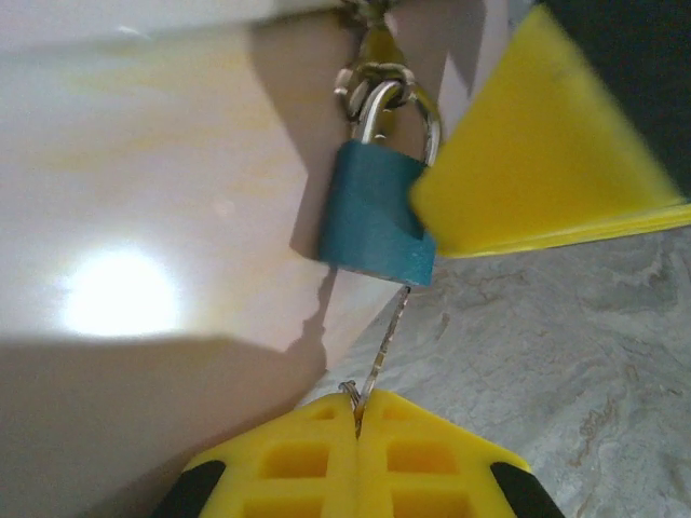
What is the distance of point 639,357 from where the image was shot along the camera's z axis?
0.346m

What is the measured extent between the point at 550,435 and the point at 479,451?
23.7 centimetres

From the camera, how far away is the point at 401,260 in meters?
0.083

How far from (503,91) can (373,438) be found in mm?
59

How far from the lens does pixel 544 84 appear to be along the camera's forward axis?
0.198 feet

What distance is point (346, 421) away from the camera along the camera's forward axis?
76mm

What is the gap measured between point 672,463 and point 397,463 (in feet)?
1.080

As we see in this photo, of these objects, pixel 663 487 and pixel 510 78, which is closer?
pixel 510 78

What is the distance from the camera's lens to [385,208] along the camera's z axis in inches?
3.23

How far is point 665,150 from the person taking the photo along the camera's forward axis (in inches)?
2.16

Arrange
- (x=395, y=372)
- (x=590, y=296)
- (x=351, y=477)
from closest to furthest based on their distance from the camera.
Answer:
(x=351, y=477) → (x=395, y=372) → (x=590, y=296)

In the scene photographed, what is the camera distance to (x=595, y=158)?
58 mm

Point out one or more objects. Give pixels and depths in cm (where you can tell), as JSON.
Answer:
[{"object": "key", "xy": [385, 338]}, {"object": "blue padlock", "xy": [373, 221], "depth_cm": 8.1}]

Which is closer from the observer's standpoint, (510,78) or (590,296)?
(510,78)

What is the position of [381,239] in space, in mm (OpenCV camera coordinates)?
(6, -4, 81)

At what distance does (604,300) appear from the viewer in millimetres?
371

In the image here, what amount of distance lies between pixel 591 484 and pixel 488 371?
8.9 centimetres

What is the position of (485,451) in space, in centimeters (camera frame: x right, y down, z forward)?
(2.1, 3.0, 6.7)
